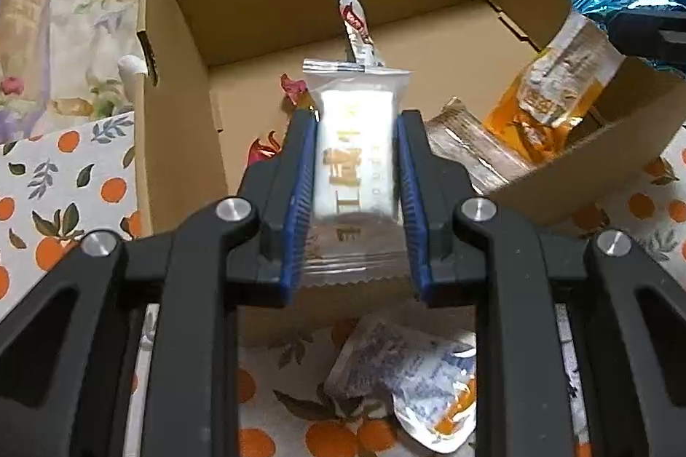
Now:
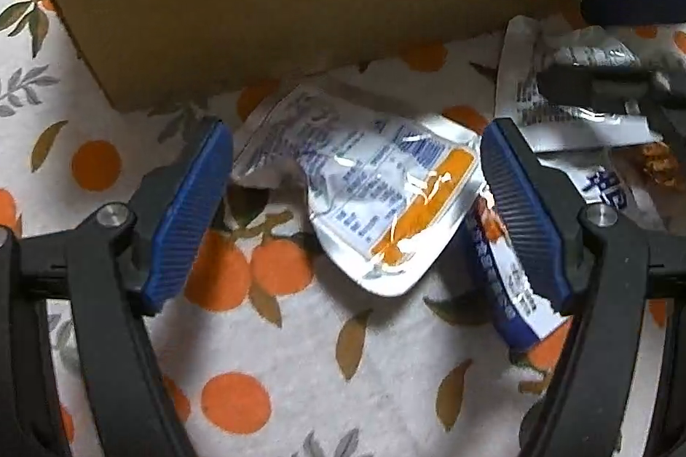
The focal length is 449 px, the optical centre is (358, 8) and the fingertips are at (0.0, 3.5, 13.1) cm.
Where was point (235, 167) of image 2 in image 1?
[340, 383]
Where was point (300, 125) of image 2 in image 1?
[381, 355]
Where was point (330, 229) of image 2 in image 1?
[407, 417]
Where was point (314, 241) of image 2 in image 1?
[396, 421]
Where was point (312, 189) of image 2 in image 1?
[394, 394]
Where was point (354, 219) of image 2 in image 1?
[422, 410]
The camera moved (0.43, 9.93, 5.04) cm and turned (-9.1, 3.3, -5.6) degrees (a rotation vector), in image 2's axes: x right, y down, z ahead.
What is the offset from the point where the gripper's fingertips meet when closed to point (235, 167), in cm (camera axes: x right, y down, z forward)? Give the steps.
Match in image 1: (340, 383)
Lens distortion: too large to triangulate
Depth by eye ≈ 13.2 cm
Right of the camera ≈ -3.9 cm
Down from the camera ≈ 5.0 cm
From the fingertips = (right, down, depth) − fingertips = (-3.9, 5.0, 13.2) − (0.0, 3.5, 13.1) = (-3.9, 1.5, 0.1) cm
Between the fingers? maybe
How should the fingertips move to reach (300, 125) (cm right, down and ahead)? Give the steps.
Match in image 1: (381, 355)
Lens distortion: too large to triangulate
Depth by eye ≈ 14.3 cm
Right of the camera = (x − centre x) × depth / focal length = (300 − 358) × 14.3 / 449 = -1.8 cm
Down from the camera = (y − centre y) × depth / focal length = (125 − 8) × 14.3 / 449 = 3.7 cm
From the fingertips = (right, down, depth) − fingertips = (-1.8, 3.7, 14.3) − (0.0, 3.5, 13.1) = (-1.8, 0.2, 1.2) cm
Between the fingers? maybe
